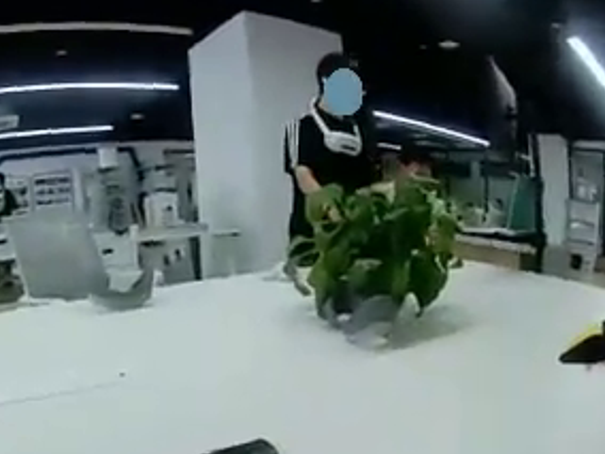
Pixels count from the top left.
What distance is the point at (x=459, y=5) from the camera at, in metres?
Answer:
2.991 m
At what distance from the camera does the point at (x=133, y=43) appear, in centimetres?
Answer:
363.2 cm
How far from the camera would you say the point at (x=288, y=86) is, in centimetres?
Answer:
319.2 cm
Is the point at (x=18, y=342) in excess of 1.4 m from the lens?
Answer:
no
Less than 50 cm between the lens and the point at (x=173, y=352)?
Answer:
no
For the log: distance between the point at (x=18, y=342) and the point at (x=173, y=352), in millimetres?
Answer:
329 mm
